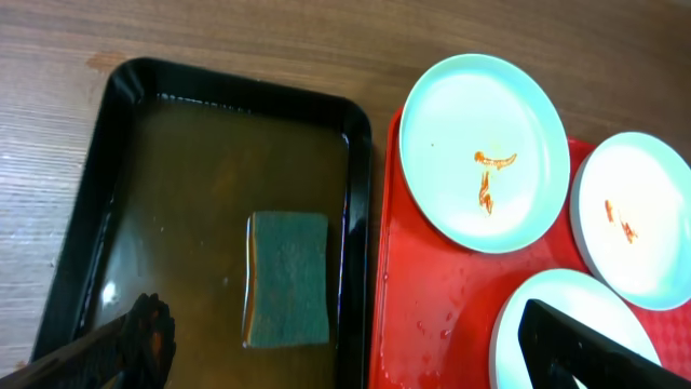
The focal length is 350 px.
Moving forward 0.06 m along where it's aimed, does the hand stay short of the green sponge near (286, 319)?
a. No
b. Yes
Answer:
b. Yes
Looking at this frame, should the TCP go left to align with the green sponge?
a. Yes
b. No
Answer:
a. Yes
What lateral offset do the fingertips have to make up to be aligned with the plate near (478, 109)?
a. left: 0.128 m
b. right: 0.128 m
Answer:
b. right: 0.128 m
Lateral offset direction of the tray near (221, 146) relative to the TCP: left or right?
a. left
b. right
Answer:
a. left
